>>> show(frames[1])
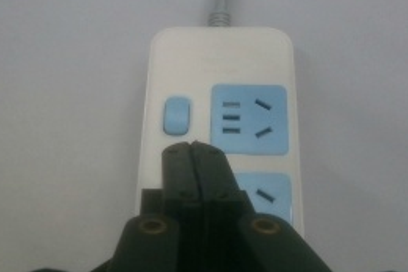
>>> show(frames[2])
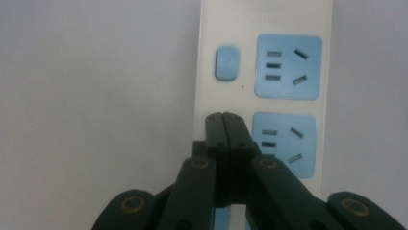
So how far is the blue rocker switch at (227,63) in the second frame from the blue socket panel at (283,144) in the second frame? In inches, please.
2.1 inches

